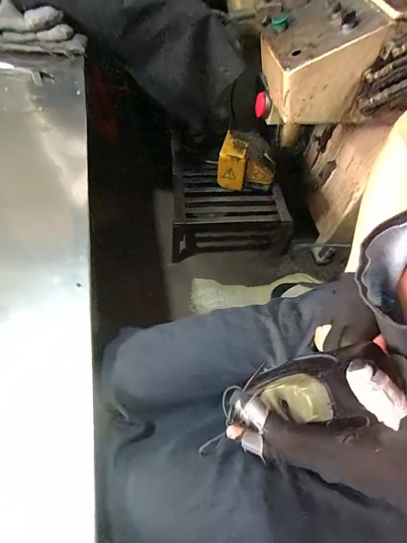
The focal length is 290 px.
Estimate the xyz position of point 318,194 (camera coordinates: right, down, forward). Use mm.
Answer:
(491, -325, 1309)

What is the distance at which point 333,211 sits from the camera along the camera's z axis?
124.0 cm

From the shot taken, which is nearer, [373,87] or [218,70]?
[373,87]

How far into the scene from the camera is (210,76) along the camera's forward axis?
1.002 metres

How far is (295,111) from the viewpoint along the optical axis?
77.5 centimetres

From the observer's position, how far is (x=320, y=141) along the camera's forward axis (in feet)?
4.024

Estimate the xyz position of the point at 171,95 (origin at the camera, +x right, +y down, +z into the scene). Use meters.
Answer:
(-0.111, -0.582, 0.998)

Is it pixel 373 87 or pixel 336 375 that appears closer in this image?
pixel 336 375

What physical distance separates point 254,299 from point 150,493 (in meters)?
0.421

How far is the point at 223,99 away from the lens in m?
1.137

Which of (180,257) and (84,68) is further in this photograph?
(180,257)

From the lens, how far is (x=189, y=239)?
126.8 centimetres

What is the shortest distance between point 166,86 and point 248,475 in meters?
1.042

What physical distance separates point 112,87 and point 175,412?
95.3 cm

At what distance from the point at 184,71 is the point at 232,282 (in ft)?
2.712

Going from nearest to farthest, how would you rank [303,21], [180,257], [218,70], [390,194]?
1. [390,194]
2. [303,21]
3. [218,70]
4. [180,257]

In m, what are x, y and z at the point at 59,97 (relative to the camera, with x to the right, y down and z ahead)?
(-0.369, -0.436, 0.739)

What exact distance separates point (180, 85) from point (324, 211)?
0.747 m

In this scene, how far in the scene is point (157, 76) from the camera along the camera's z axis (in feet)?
2.911

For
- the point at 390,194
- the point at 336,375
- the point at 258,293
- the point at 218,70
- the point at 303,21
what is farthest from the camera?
the point at 218,70

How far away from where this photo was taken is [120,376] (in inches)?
13.85

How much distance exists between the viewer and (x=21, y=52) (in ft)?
2.508

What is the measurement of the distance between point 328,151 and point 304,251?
412 millimetres
